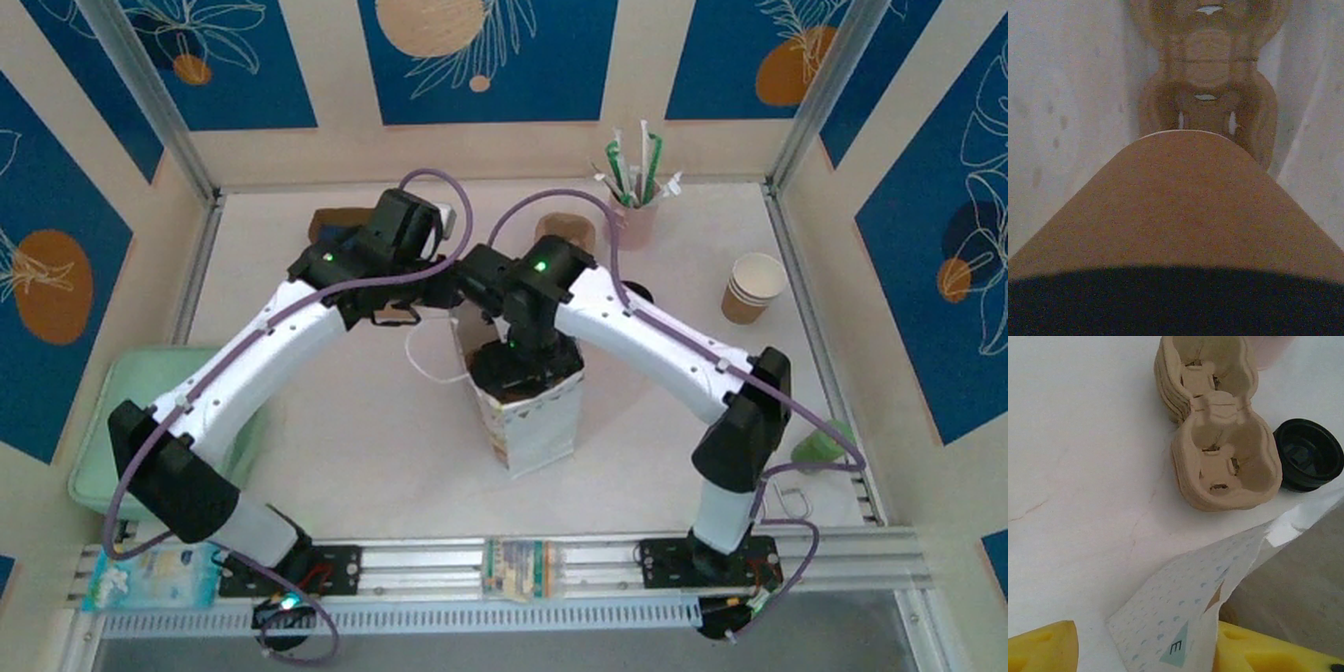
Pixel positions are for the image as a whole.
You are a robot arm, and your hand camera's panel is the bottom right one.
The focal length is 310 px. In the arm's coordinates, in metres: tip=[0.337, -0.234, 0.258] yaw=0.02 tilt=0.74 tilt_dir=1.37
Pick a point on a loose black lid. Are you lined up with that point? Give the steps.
Loose black lid: pixel (1308, 454)
Spot straight below the gripper: (1092, 615)
Offset right in the image ≈ 0.265 m
Offset up in the image ≈ 0.194 m
Image right, in the arm's axes = (cos(yaw), sin(yaw)) = (cos(0.02), sin(0.02)) = (1.000, 0.020)
Image up, in the arm's axes = (-sin(yaw), cos(yaw)) = (-0.020, 1.000)
Move = offset right × image right + offset up × image up = 0.265 × (1.000, 0.020) + 0.194 × (-0.020, 1.000) = (0.261, 0.199) m
Target = tip + move = (0.337, -0.234) + (0.261, 0.199) = (0.598, -0.035) m
Length of the move = √(0.261² + 0.199²) = 0.328 m
Lined up (within 0.02 m)? 0.328 ≥ 0.02, so no
